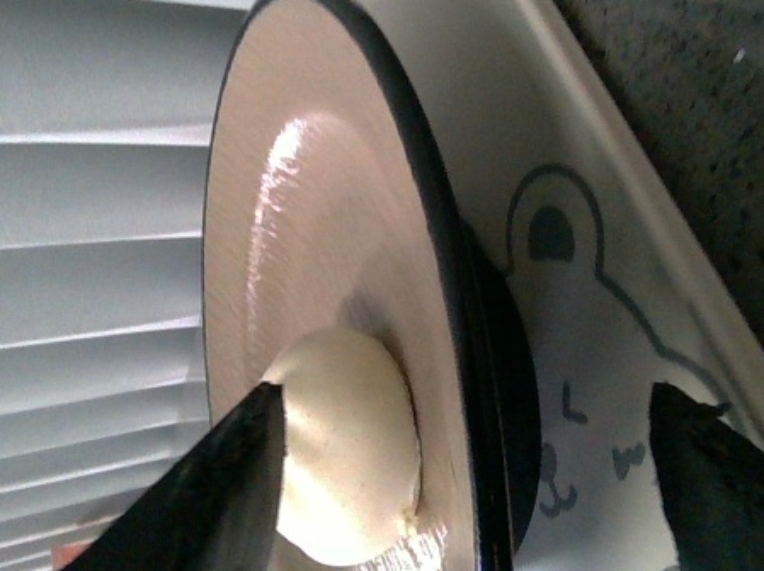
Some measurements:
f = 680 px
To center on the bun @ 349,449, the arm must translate left.
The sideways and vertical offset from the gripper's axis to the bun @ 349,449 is 19 mm to the left and 44 mm down.
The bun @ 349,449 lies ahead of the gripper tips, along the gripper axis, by 33 mm.
